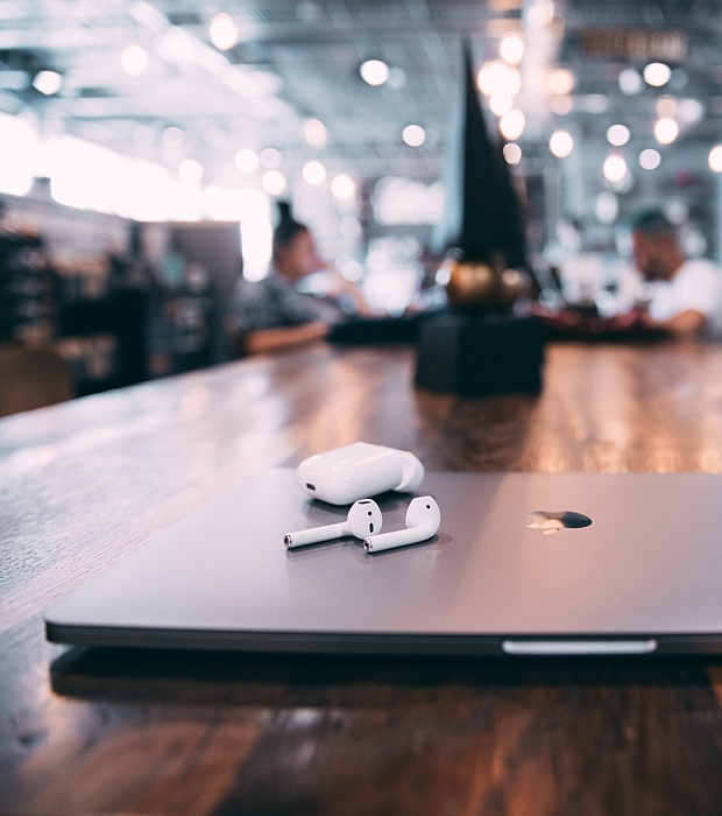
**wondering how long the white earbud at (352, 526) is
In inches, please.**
1.5 in

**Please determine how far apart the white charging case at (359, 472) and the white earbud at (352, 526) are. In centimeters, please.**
5.2 cm

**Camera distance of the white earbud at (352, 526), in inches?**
18.8 in

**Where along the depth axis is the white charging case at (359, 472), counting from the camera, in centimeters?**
52.5 cm

